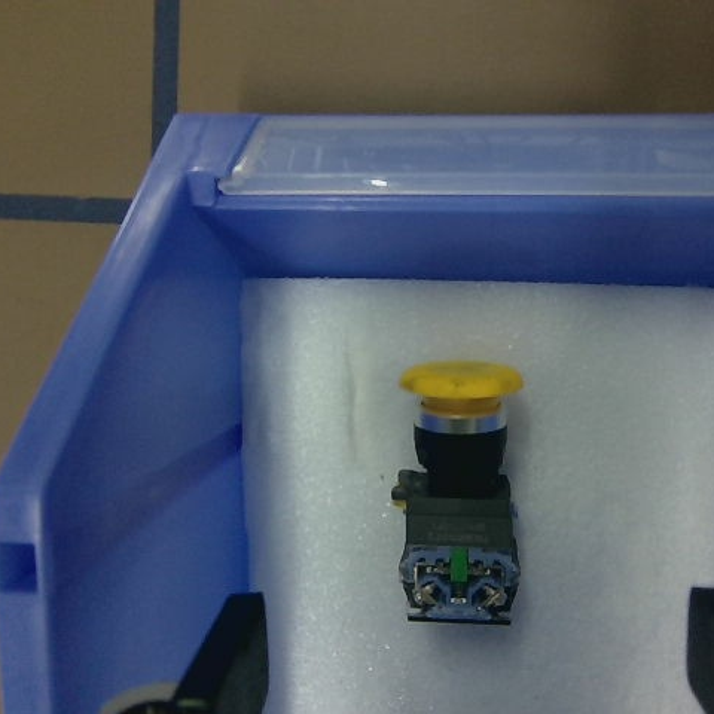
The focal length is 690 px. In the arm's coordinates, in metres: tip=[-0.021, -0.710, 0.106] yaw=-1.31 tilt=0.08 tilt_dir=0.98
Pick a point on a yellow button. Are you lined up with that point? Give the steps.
Yellow button: at (458, 491)
Going straight down, the gripper lands at: (468, 537)
Error right in the image ≈ -0.003 m
Error up in the image ≈ 0.013 m
Image right, in the arm's axes = (cos(yaw), sin(yaw)) = (cos(-1.31), sin(-1.31)) = (0.258, -0.966)
Image up, in the arm's axes = (-sin(yaw), cos(yaw)) = (0.966, 0.258)
Move = error right × image right + error up × image up = -0.003 × (0.258, -0.966) + 0.013 × (0.966, 0.258) = (0.012, 0.006) m
Target = tip + move = (-0.021, -0.710) + (0.012, 0.006) = (-0.009, -0.704) m
Length of the move = √(0.012² + 0.006²) = 0.013 m
Lined up (within 0.02 m)? 0.013 < 0.02, so yes
